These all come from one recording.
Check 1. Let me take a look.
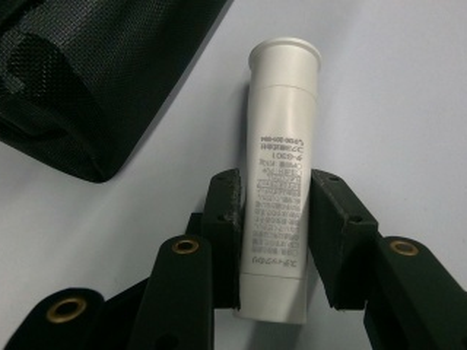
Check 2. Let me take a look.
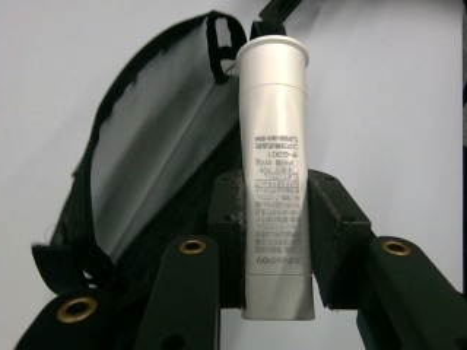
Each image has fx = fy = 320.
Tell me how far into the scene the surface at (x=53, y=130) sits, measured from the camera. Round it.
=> 27 centimeters
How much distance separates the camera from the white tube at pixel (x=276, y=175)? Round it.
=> 10 centimeters
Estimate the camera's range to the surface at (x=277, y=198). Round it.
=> 10 centimeters
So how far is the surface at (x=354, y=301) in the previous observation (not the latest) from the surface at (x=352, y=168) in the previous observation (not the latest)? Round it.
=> 6 centimeters
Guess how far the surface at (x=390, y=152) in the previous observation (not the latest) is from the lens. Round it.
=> 12 centimeters
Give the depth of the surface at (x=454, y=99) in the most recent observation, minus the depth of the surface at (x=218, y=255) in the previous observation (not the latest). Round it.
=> 19 centimeters
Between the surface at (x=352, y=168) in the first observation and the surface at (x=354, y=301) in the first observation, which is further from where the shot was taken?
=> the surface at (x=352, y=168) in the first observation
